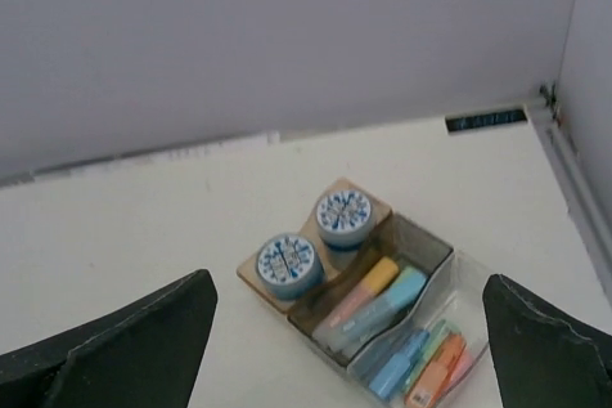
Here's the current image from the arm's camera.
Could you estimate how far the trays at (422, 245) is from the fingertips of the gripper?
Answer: Roughly 38.6 cm.
